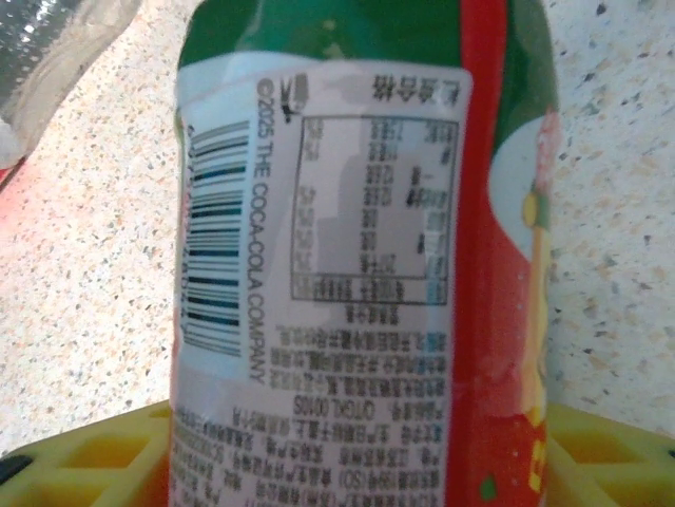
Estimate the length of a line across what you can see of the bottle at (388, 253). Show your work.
True size ≈ 5.4 cm
Opposite edges: (178, 251), (548, 255)
Size in pixels = sqrt((548 - 178)^2 + (255 - 251)^2) = 370 px
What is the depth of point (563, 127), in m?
0.105
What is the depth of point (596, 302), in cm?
9.6
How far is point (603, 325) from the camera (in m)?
0.095
